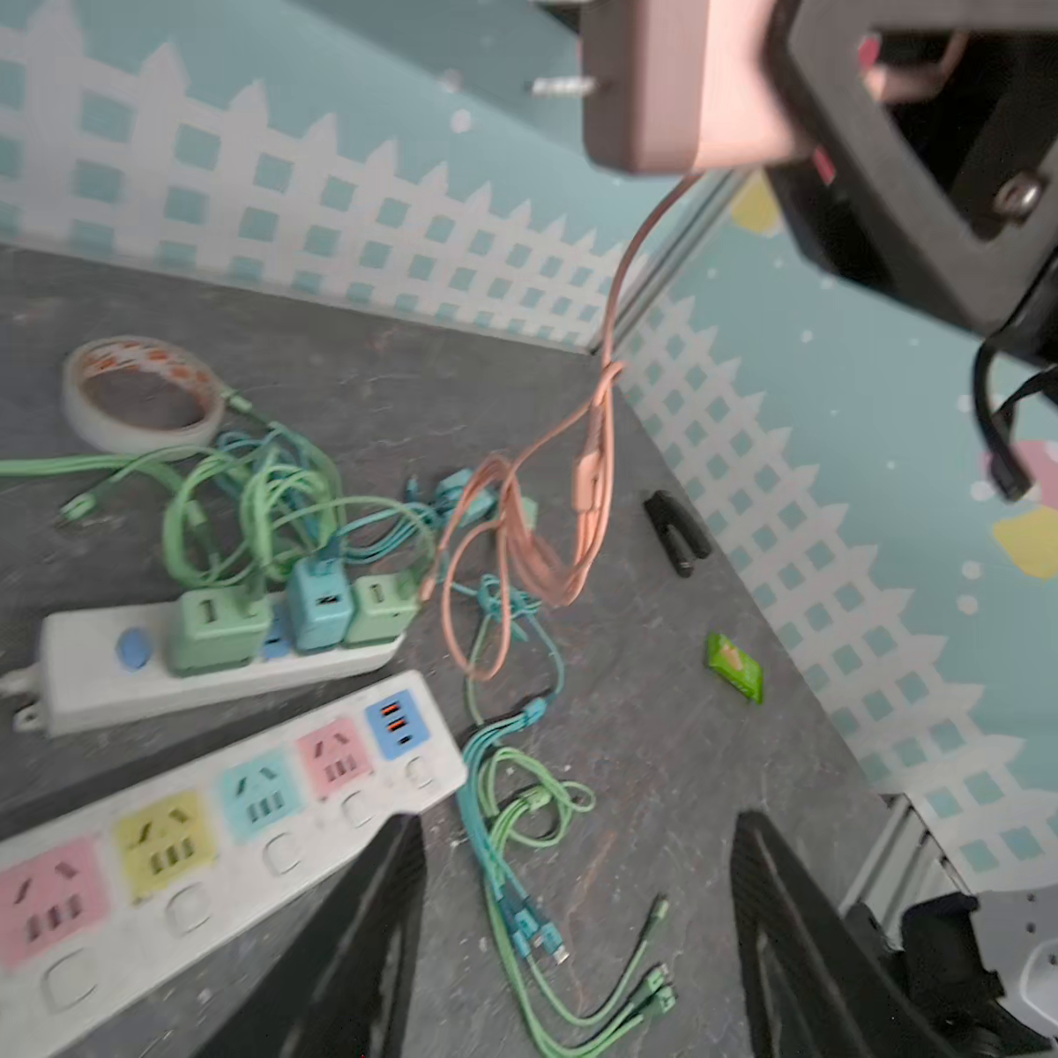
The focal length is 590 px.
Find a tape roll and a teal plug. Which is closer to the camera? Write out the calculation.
Tape roll: pixel (141, 395), depth ~ 42.4 cm
Teal plug: pixel (322, 606), depth ~ 33.4 cm
Compare the depths: 33.4 < 42.4
Closer to the camera: teal plug
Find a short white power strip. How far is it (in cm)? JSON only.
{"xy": [100, 659], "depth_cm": 29.6}
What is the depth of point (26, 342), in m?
0.398
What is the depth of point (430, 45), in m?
0.522
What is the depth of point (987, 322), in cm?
12.7
